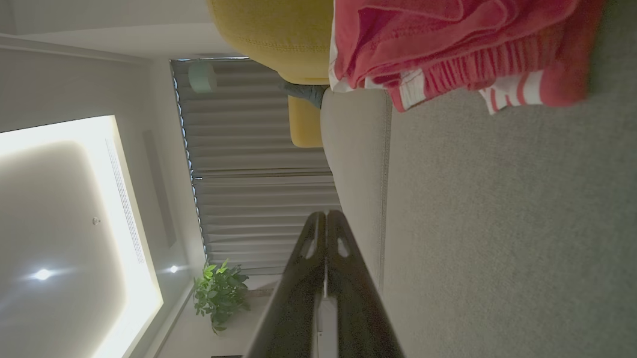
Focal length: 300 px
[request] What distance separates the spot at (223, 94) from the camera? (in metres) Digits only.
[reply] 3.8
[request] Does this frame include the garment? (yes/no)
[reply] yes
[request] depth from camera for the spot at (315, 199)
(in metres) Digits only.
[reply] 4.1
